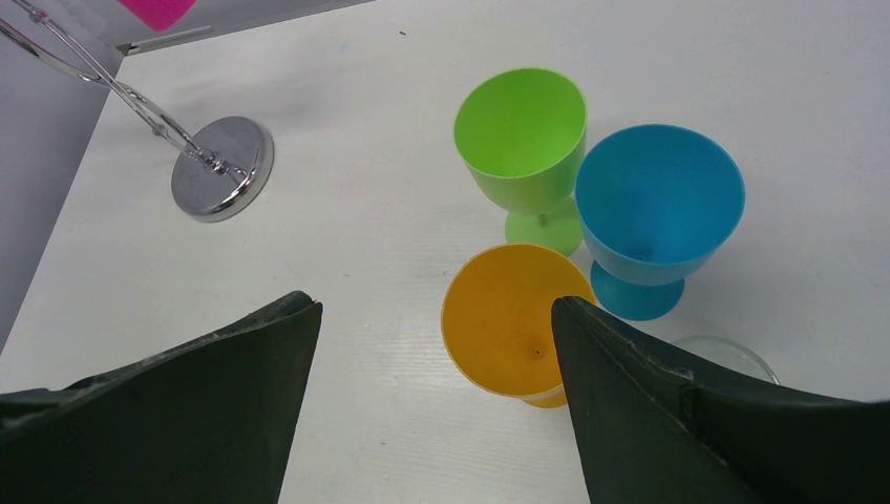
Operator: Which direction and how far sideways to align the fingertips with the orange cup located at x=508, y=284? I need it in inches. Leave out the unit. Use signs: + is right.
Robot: +1.8
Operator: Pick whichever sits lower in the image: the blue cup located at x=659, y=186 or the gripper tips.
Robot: the gripper tips
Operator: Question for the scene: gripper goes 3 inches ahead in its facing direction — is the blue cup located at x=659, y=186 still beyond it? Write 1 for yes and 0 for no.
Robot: 1
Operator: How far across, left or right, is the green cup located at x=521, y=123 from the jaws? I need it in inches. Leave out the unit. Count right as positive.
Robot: +2.3
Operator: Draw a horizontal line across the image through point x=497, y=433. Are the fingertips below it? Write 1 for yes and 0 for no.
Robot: 0
